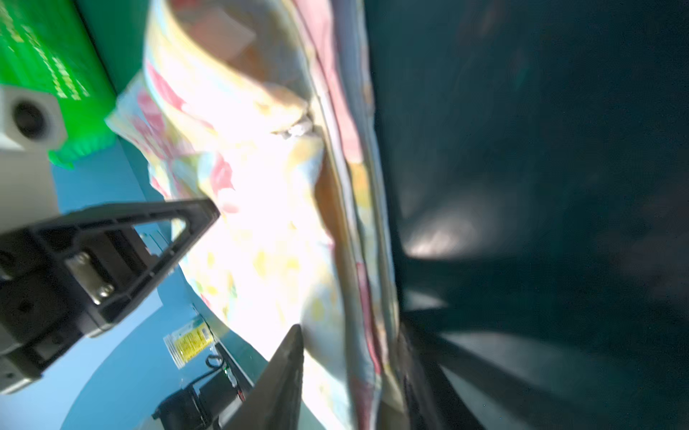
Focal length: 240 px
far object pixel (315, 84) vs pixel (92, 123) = pixel (92, 123)
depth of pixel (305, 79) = 2.6 in
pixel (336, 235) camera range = 3.1 in
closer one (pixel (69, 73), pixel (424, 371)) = pixel (424, 371)
